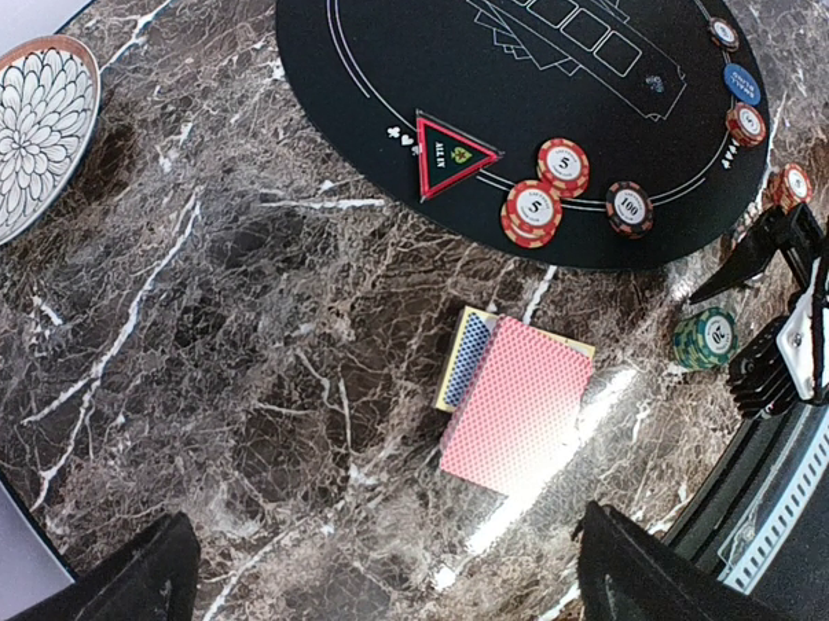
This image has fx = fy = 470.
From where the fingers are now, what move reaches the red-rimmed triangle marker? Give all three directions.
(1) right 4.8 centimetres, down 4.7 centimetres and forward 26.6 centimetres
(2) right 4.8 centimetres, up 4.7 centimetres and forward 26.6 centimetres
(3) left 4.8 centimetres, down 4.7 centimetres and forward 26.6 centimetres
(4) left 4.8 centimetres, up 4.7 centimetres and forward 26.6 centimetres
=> 2
